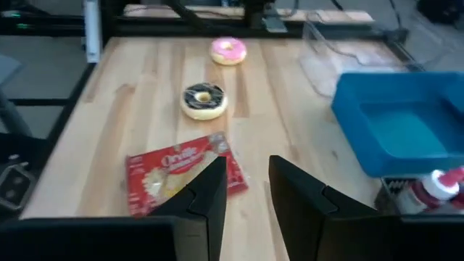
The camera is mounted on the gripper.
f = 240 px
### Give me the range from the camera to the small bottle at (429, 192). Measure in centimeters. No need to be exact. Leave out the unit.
25

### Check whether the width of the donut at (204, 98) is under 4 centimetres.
nope

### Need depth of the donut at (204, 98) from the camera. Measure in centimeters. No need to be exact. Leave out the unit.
42

